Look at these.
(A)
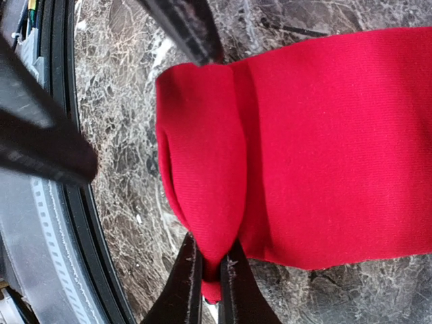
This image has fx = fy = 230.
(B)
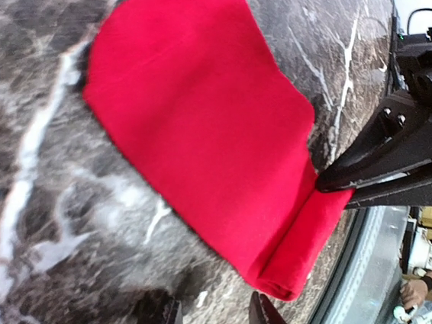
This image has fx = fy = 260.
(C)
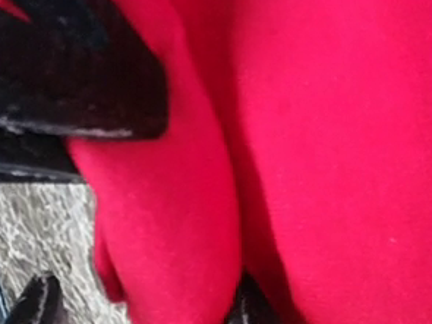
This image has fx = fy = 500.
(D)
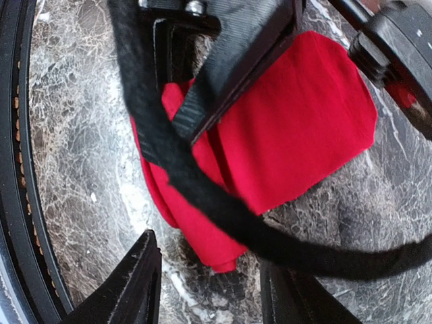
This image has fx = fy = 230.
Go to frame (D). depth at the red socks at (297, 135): 11.6cm.
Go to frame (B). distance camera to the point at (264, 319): 6.8cm.
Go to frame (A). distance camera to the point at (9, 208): 28.7cm.
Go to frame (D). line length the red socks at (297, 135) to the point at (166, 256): 9.6cm.
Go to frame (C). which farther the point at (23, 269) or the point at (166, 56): The point at (23, 269).
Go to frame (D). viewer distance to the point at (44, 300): 11.6cm.
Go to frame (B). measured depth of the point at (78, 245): 6.9cm.
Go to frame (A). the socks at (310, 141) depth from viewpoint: 6.9cm.
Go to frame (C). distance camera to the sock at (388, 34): 6.3cm.
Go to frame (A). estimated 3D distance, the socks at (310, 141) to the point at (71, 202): 17.5cm.
